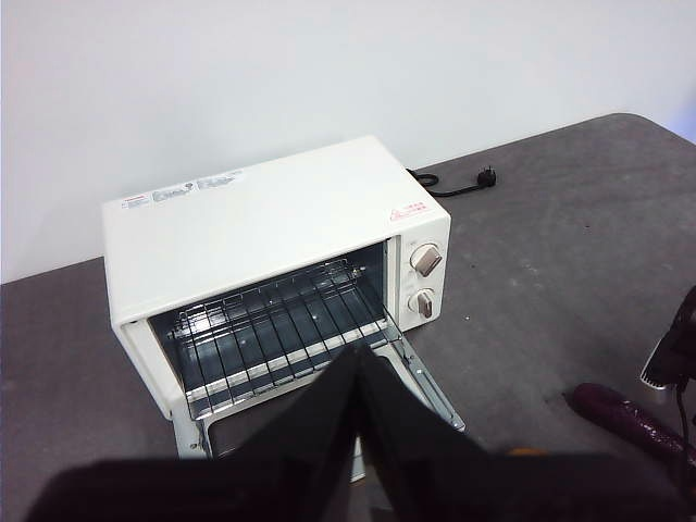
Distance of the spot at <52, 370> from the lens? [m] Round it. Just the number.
0.67
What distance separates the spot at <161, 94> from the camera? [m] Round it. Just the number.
0.72
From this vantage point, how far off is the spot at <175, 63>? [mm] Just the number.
704
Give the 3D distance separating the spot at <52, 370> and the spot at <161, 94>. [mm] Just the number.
415
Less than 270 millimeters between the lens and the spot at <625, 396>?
No
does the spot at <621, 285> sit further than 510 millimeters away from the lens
Yes
